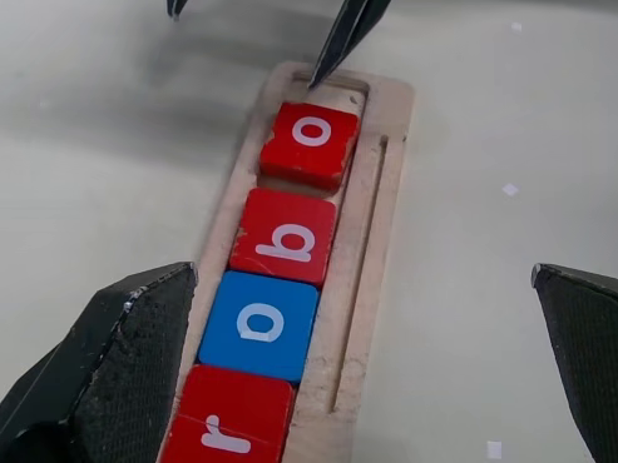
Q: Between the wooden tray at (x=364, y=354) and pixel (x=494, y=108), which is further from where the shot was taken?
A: pixel (x=494, y=108)
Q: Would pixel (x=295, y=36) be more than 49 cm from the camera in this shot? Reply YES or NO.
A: NO
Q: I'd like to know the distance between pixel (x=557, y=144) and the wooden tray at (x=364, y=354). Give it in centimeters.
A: ~11.9 cm
